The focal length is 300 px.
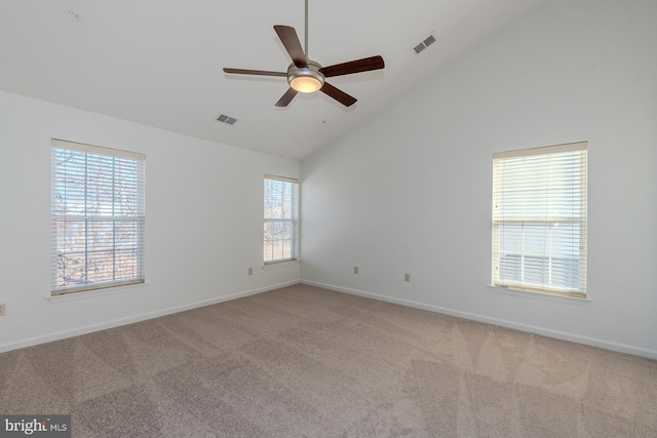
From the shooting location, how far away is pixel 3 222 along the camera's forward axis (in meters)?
2.78

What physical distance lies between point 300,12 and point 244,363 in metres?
3.22

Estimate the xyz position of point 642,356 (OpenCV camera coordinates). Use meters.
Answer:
(2.98, 1.31, 2.83)

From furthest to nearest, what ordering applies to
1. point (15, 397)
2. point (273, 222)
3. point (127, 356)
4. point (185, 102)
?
point (273, 222), point (185, 102), point (127, 356), point (15, 397)

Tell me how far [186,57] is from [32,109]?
160cm

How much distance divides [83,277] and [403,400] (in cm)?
352

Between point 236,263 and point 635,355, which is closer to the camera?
point 635,355

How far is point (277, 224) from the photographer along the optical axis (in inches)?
216

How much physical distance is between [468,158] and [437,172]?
0.43m

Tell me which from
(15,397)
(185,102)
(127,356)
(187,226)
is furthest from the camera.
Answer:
(187,226)

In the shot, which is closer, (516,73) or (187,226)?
(516,73)

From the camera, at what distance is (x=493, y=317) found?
3.66m

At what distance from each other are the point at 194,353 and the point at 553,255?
154 inches

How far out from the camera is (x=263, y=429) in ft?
6.05

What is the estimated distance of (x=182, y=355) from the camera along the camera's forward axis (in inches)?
110

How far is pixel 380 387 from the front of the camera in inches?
90.5

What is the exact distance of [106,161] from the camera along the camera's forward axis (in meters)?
3.43

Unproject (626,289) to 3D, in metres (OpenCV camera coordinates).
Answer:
(2.91, 0.69, 2.91)

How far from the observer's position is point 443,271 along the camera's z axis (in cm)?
405

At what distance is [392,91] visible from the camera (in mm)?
4328

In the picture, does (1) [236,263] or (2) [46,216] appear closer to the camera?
(2) [46,216]

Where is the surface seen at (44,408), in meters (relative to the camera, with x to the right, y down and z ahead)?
(-1.90, 1.27, 1.99)

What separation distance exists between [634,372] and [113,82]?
547 centimetres
